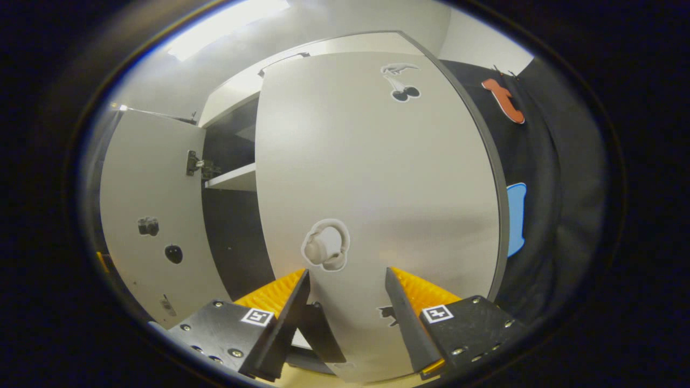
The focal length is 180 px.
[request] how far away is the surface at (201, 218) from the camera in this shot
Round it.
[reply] 26 cm
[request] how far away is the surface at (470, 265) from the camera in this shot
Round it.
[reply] 13 cm
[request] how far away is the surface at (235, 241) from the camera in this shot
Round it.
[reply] 35 cm
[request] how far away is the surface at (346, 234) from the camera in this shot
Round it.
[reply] 15 cm
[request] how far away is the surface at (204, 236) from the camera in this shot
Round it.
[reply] 25 cm
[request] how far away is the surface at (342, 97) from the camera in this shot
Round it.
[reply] 16 cm
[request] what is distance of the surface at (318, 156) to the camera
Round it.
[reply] 16 cm
